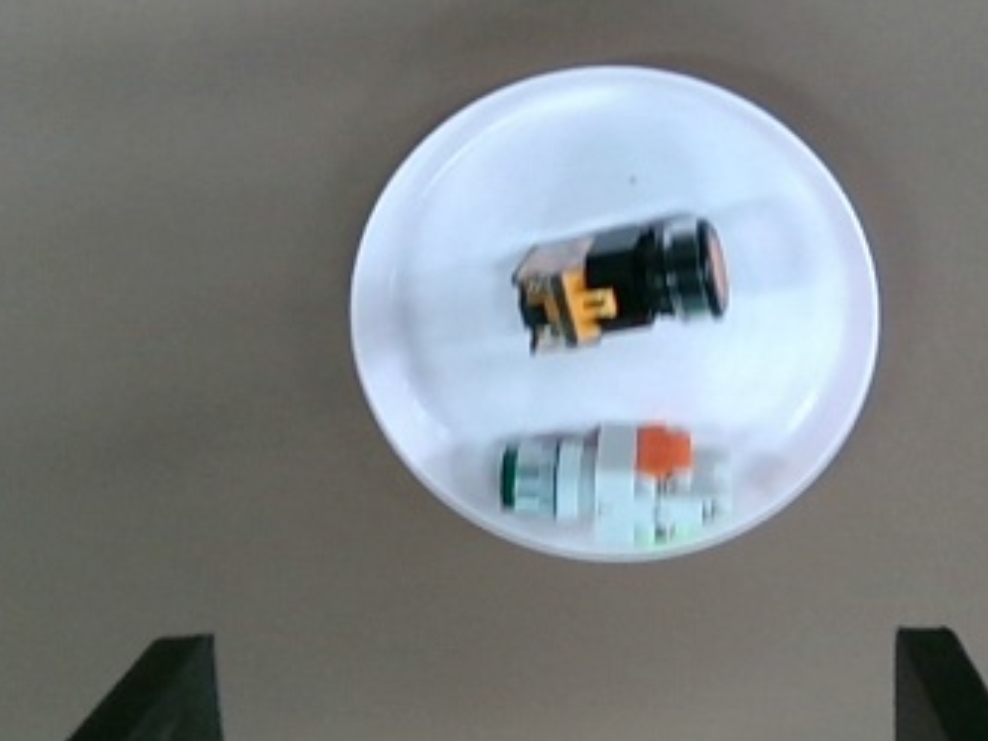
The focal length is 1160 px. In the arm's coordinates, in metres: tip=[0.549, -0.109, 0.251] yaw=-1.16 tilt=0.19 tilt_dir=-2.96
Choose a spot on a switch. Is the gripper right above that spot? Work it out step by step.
Switch: at (617, 284)
Spot straight below the gripper: (623, 192)
Error right in the image ≈ -0.001 m
Error up in the image ≈ -0.022 m
Image right, in the arm's axes = (cos(yaw), sin(yaw)) = (cos(-1.16), sin(-1.16)) = (0.399, -0.917)
Image up, in the arm's axes = (-sin(yaw), cos(yaw)) = (0.917, 0.399)
Move = error right * image right + error up * image up = -0.001 * (0.399, -0.917) + (-0.022) * (0.917, 0.399) = (-0.021, -0.008) m
Target = tip + move = (0.549, -0.109) + (-0.021, -0.008) = (0.528, -0.117) m
Length of the move = sqrt((-0.021)^2 + (-0.008)^2) = 0.022 m
Lined up (within 0.02 m)? 0.022 >= 0.02, so no
